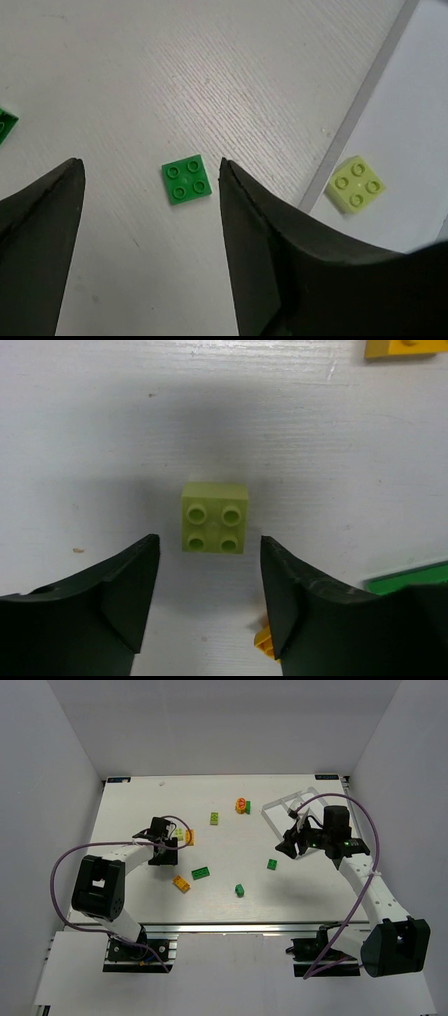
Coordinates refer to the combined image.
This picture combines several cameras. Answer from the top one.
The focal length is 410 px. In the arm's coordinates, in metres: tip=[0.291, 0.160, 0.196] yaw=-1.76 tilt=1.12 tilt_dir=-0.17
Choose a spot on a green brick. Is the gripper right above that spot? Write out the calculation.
Green brick: at (187, 178)
Going straight down, the gripper lands at: (166, 196)
Offset right in the image: about 0.015 m
Offset up in the image: about 0.013 m
Image right, in the arm's axes = (cos(yaw), sin(yaw)) = (cos(-1.76), sin(-1.76)) = (-0.188, -0.982)
Image up, in the arm's axes = (-sin(yaw), cos(yaw)) = (0.982, -0.188)
Move = offset right * image right + offset up * image up = 0.015 * (-0.188, -0.982) + 0.013 * (0.982, -0.188) = (0.010, -0.017) m
Goal = tip + move = (0.291, 0.160) + (0.010, -0.017) = (0.301, 0.143) m
Distance to move = sqrt(0.010^2 + (-0.017)^2) = 0.01972 m
Lined up (within 0.02 m)? 0.01972 < 0.02, so yes
